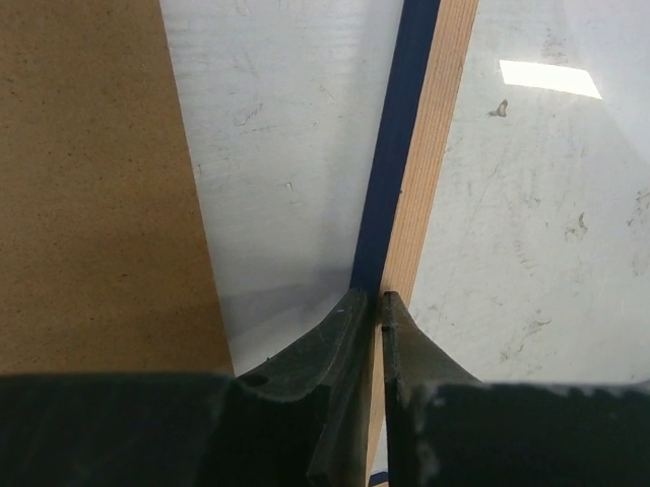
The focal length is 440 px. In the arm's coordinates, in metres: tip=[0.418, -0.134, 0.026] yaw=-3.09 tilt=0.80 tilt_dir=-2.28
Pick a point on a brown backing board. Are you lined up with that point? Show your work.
Brown backing board: pixel (89, 294)
Going straight down, the gripper lands at: (351, 282)
Error right in the image ≈ -0.079 m
Error up in the image ≈ 0.017 m, after correcting for the viewing angle (in raw pixels, the point is below the landing spot)
Image right, in the arm's axes = (cos(yaw), sin(yaw)) = (cos(-3.09), sin(-3.09)) = (-0.999, -0.052)
Image up, in the arm's axes = (-sin(yaw), cos(yaw)) = (0.052, -0.999)
Move = error right · image right + error up · image up = -0.079 · (-0.999, -0.052) + 0.017 · (0.052, -0.999) = (0.080, -0.013) m
Goal = tip + move = (0.418, -0.134) + (0.080, -0.013) = (0.498, -0.147) m
Length of the move = √(0.080² + (-0.013)²) = 0.081 m
Lined up (within 0.02 m)? 0.081 ≥ 0.02, so no
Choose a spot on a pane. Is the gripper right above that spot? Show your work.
Pane: pixel (625, 233)
Going straight down, the gripper lands at: (351, 282)
Error right in the image ≈ 0.196 m
Error up in the image ≈ -0.015 m, after correcting for the viewing angle (in raw pixels, the point is above the landing spot)
Image right, in the arm's axes = (cos(yaw), sin(yaw)) = (cos(-3.09), sin(-3.09)) = (-0.999, -0.052)
Image up, in the arm's axes = (-sin(yaw), cos(yaw)) = (0.052, -0.999)
Move = error right · image right + error up · image up = 0.196 · (-0.999, -0.052) + (-0.015) · (0.052, -0.999) = (-0.197, 0.005) m
Goal = tip + move = (0.418, -0.134) + (-0.197, 0.005) = (0.221, -0.129) m
Length of the move = √((-0.197)² + 0.005²) = 0.197 m
Lined up (within 0.02 m)? 0.197 ≥ 0.02, so no
